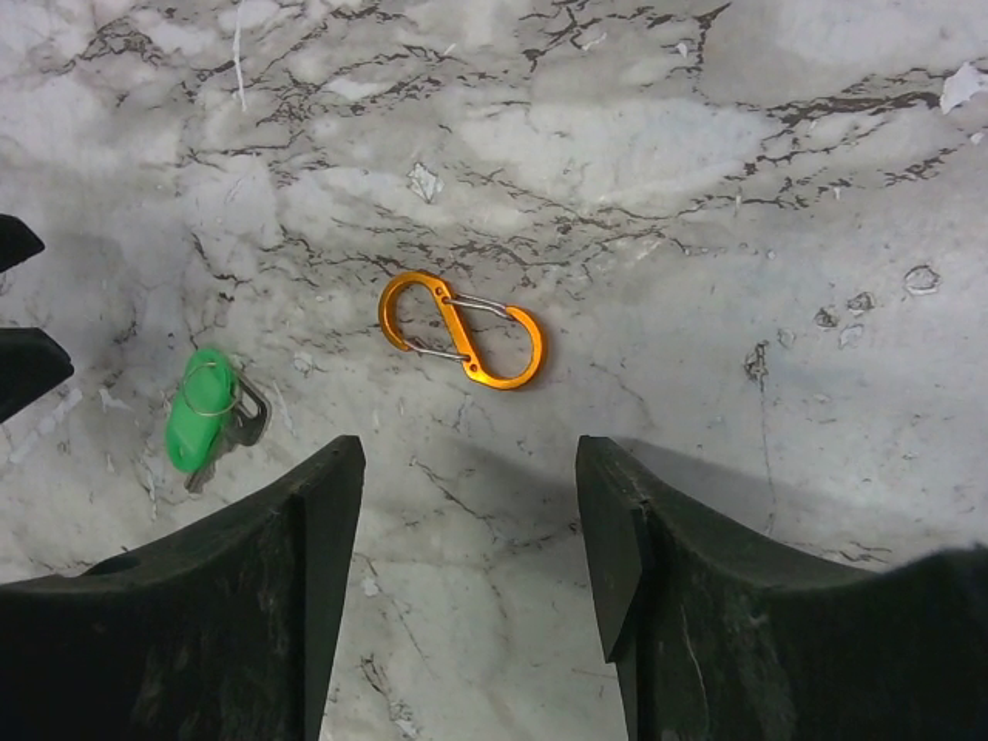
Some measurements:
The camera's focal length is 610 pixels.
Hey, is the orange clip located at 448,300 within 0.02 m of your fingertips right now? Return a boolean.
False
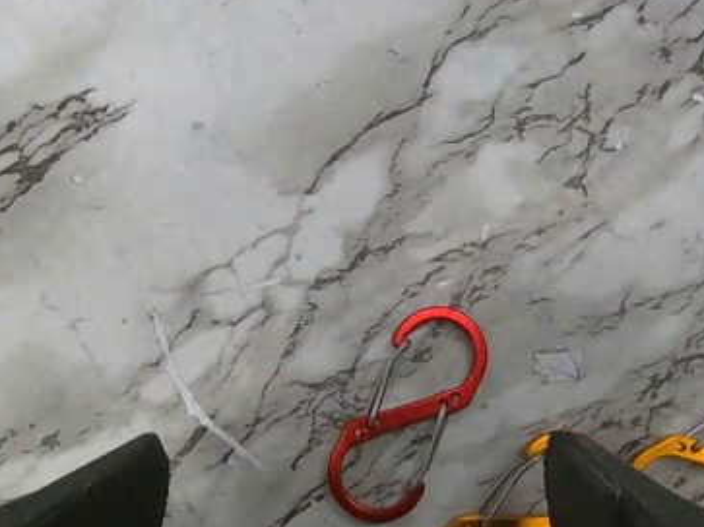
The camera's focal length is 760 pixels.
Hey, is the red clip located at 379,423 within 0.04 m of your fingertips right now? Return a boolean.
True
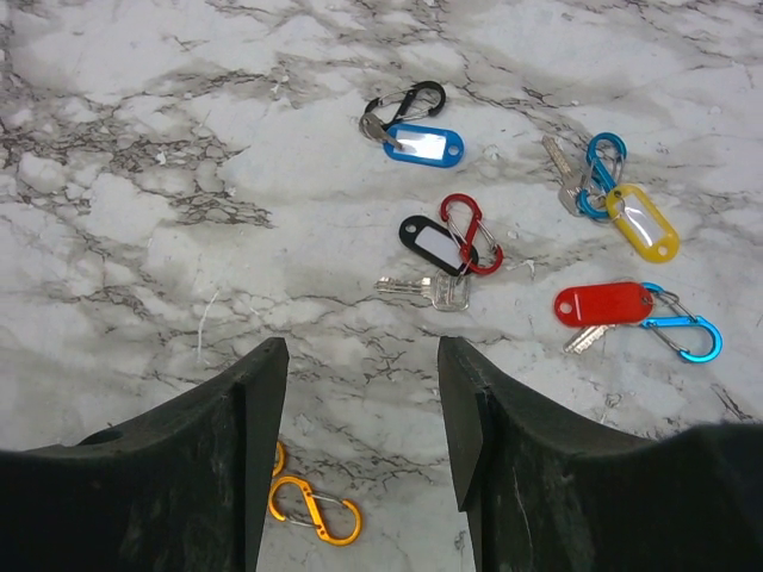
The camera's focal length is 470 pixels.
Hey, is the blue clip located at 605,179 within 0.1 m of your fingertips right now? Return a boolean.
False
